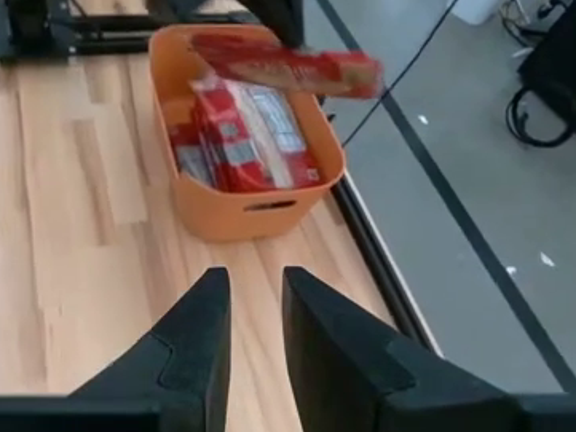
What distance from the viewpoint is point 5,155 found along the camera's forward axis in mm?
606

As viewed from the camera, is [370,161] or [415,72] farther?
[415,72]

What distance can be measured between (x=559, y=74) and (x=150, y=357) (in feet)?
9.124

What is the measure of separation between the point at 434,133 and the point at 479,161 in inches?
8.44

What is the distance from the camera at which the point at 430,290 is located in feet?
5.986

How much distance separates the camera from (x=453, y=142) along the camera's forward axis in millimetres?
2313

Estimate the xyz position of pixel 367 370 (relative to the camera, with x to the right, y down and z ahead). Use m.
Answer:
(0.010, 0.019, 0.067)

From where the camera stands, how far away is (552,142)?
2387mm

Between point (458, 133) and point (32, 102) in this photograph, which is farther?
point (458, 133)

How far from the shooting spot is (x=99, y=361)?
50.8 centimetres

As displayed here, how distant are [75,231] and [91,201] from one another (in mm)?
48

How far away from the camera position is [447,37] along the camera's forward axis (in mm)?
2806

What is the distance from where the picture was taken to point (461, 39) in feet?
9.322

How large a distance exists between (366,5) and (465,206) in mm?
1315

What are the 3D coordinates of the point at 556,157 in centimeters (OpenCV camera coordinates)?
(115.6, -26.2, 243.9)

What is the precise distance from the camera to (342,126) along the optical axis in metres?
2.173

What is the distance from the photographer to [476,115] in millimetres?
2471

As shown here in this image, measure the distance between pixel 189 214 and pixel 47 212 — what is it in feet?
0.562

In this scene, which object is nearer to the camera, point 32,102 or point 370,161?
point 32,102

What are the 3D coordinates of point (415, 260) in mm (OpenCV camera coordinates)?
(430, 153, 1878)

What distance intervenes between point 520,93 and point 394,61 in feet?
1.868

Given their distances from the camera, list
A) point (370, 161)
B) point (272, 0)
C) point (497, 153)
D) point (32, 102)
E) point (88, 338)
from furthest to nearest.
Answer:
point (497, 153), point (370, 161), point (32, 102), point (88, 338), point (272, 0)

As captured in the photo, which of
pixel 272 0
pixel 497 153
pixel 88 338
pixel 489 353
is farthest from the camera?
pixel 497 153
